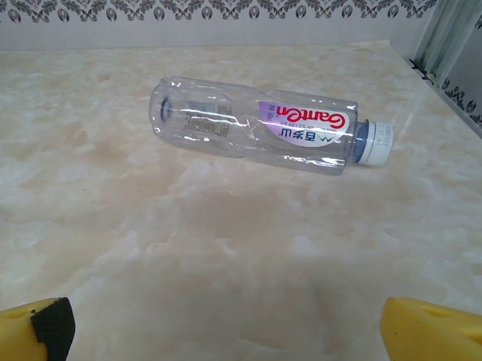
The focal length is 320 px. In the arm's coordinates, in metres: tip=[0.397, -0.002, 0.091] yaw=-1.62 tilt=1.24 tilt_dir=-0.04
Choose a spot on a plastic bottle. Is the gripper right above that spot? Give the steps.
Plastic bottle: at (288, 129)
Where the gripper would land: below the image
Error right in the image ≈ 0.043 m
Error up in the image ≈ 0.148 m
Image right, in the arm's axes = (cos(yaw), sin(yaw)) = (cos(-1.62), sin(-1.62)) = (-0.049, -0.999)
Image up, in the arm's axes = (-sin(yaw), cos(yaw)) = (0.999, -0.049)
Move = error right × image right + error up × image up = 0.043 × (-0.049, -0.999) + 0.148 × (0.999, -0.049) = (0.146, -0.050) m
Goal = tip + move = (0.397, -0.002) + (0.146, -0.050) = (0.543, -0.052) m
Distance to move = √(0.146² + (-0.050)²) = 0.154 m
Lined up (within 0.02 m)? 0.154 ≥ 0.02, so no
